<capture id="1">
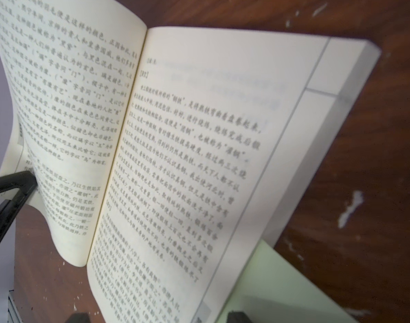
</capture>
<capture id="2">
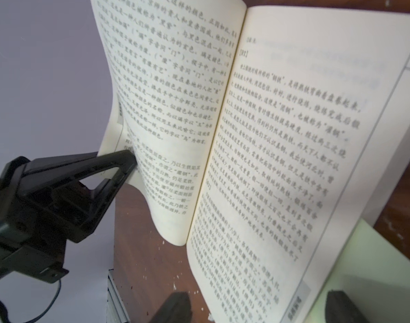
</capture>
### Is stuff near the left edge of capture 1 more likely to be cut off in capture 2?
no

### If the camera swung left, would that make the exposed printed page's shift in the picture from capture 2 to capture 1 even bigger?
no

